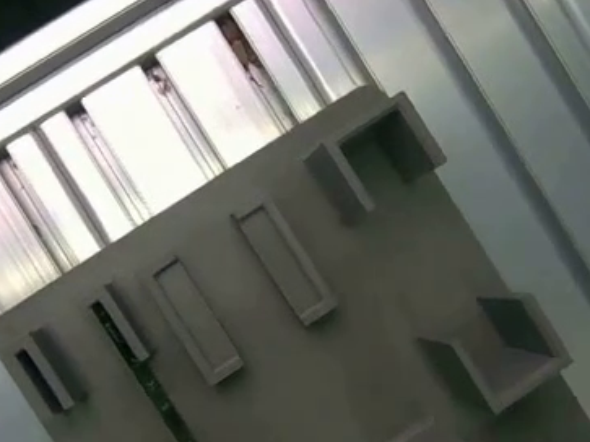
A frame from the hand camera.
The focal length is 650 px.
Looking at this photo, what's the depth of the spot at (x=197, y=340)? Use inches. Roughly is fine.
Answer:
~11 in
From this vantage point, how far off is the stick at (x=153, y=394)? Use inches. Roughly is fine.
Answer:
~11 in
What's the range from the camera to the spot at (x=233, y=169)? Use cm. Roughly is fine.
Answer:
~29 cm
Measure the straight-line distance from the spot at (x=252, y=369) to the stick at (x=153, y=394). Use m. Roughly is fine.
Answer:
~0.04 m
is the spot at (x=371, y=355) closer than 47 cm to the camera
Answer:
yes
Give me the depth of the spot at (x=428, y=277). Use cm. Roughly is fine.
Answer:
~30 cm
